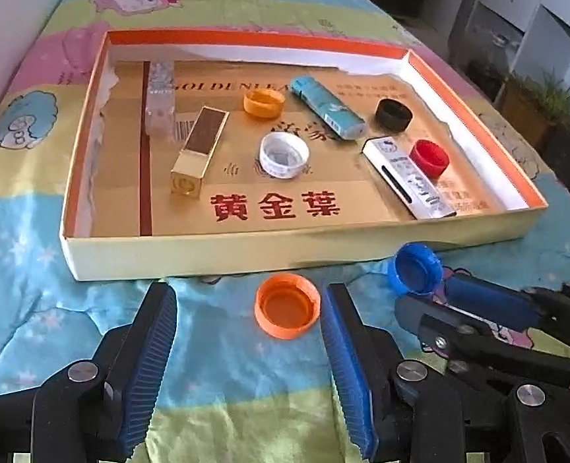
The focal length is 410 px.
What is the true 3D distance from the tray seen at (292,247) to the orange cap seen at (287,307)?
Estimated: 1.1 inches.
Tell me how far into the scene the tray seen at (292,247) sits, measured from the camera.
About 7.6 inches.
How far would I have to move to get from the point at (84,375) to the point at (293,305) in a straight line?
My estimate is 5.0 inches.
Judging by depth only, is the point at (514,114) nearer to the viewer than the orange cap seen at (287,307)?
no
